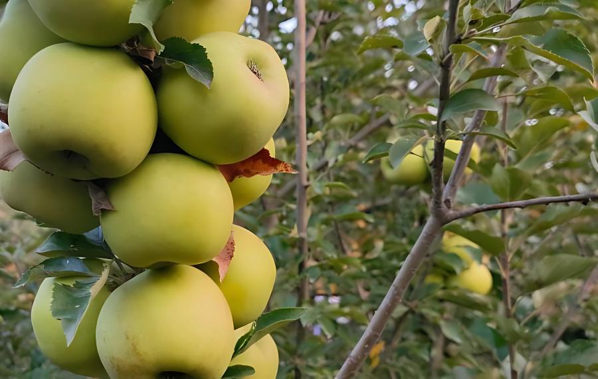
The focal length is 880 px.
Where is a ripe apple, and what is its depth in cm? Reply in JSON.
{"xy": [83, 111], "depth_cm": 44.3}
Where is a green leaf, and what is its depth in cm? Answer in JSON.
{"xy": [76, 301], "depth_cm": 47.1}
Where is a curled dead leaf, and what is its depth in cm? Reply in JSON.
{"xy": [256, 166], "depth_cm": 51.9}
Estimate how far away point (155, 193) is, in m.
0.465
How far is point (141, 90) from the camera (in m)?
0.464
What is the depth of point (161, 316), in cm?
47.2
